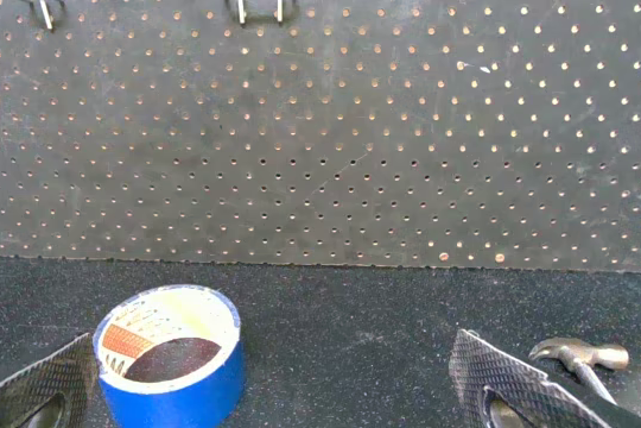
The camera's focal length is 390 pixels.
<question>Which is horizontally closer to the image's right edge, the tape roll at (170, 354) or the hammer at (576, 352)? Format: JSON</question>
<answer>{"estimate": "the hammer"}</answer>
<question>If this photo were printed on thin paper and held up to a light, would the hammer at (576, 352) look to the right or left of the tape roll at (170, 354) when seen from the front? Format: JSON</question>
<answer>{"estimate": "right"}</answer>
